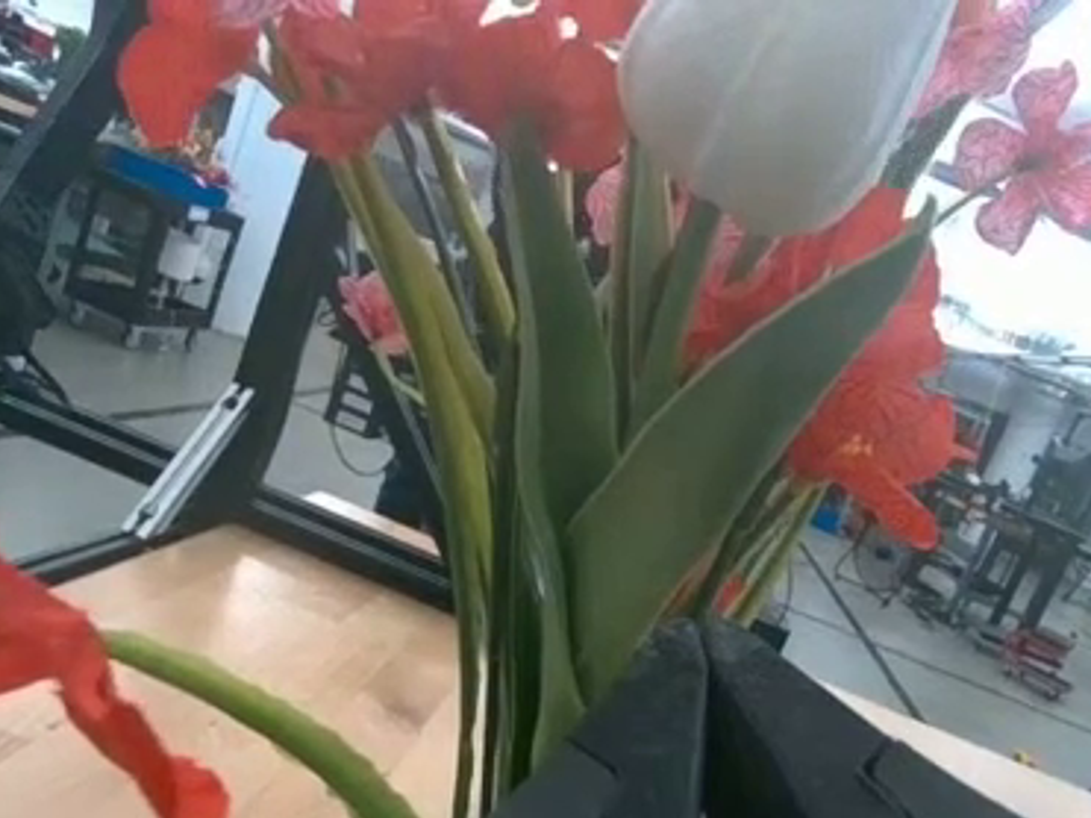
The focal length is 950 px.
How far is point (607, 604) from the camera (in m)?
0.12
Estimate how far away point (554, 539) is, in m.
0.13
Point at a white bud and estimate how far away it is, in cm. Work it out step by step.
Pixel: (783, 104)
Opposite edges: (627, 117), (907, 117)
Span in the image = 907 - 627 = 280 px
True span ~ 3.1 cm
Depth = focal length * true span / span in the image = 950 * 3.1 / 280 = 10.5 cm
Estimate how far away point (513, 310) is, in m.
0.13
